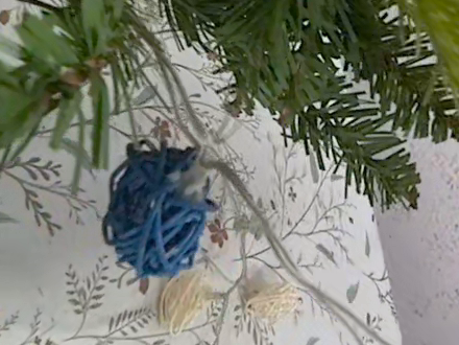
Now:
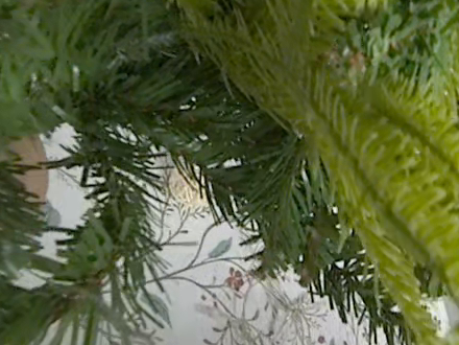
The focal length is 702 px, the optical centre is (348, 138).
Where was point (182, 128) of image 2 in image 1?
out of view
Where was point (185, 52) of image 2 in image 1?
out of view
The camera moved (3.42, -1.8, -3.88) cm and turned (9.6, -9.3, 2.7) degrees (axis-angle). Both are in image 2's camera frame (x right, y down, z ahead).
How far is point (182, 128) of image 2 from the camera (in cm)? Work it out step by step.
Match in image 1: out of view, so can't triangulate
Estimated depth: about 26.3 cm
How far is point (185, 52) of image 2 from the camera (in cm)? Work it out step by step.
Match in image 1: out of view, so can't triangulate
Estimated depth: about 25.2 cm
